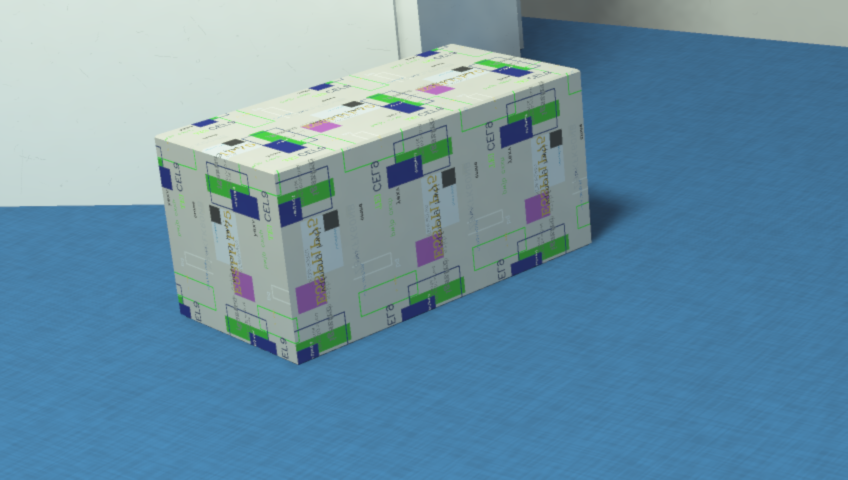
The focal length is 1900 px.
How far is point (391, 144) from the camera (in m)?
0.618
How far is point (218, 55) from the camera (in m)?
0.750
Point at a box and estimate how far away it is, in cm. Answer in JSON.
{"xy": [374, 197], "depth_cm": 61.8}
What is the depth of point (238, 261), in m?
0.622
